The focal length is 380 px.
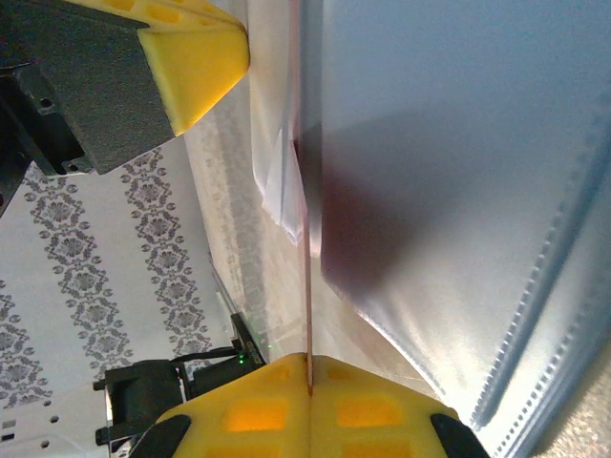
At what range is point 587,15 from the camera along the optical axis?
0.042 m

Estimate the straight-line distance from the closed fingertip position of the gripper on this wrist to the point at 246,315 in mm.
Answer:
318

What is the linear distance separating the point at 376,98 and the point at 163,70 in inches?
2.77

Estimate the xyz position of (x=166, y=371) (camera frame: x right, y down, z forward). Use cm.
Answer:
(-13.5, 13.4, 36.2)

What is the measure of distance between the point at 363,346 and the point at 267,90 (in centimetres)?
9.9

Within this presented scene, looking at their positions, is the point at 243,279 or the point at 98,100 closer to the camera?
the point at 98,100

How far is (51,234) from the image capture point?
57.3 centimetres

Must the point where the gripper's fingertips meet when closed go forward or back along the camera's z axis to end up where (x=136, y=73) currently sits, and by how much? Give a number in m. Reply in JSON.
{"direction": "forward", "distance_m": 0.019}

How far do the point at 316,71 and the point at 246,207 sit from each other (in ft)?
0.540

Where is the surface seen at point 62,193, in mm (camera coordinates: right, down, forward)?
(-370, -61, 565)

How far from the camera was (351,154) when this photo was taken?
0.312 ft

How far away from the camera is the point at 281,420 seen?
68mm

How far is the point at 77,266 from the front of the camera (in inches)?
23.54

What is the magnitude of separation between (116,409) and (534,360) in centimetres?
35.7

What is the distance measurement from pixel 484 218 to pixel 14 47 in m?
0.132

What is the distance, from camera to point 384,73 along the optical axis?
7.7cm

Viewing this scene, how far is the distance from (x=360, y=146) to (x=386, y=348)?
0.063 meters

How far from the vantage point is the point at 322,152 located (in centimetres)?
10.9

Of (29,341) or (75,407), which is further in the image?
(29,341)

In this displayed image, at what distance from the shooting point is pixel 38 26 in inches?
3.90

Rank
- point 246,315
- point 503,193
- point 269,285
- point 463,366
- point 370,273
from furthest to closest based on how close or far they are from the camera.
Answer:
1. point 246,315
2. point 269,285
3. point 370,273
4. point 463,366
5. point 503,193

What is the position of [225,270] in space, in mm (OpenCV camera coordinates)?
(-101, 47, 473)

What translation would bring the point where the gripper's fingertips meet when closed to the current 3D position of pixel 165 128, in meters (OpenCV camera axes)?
(-0.048, -0.071, 0.034)

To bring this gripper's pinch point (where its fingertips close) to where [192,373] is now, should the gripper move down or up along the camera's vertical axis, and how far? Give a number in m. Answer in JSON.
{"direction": "down", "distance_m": 0.111}

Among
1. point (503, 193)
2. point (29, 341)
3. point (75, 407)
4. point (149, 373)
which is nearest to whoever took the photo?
point (503, 193)

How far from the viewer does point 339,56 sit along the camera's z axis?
0.294ft

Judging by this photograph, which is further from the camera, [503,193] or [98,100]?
[98,100]
